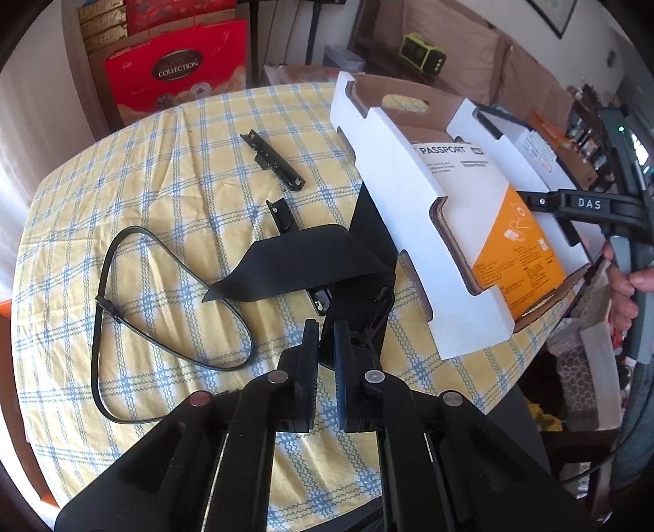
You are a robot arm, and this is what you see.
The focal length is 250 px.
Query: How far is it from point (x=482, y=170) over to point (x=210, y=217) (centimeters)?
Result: 21.3 cm.
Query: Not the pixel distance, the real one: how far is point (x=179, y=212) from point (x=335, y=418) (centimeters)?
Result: 17.4 cm.
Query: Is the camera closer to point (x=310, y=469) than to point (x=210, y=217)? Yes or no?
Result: Yes.
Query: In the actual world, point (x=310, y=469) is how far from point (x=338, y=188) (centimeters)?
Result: 19.7 cm.
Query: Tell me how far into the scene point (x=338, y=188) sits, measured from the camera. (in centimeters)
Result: 19.8 cm.
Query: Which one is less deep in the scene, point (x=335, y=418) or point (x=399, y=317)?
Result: Point (x=335, y=418).
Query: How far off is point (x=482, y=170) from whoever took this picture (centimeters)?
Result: 16.5 cm.
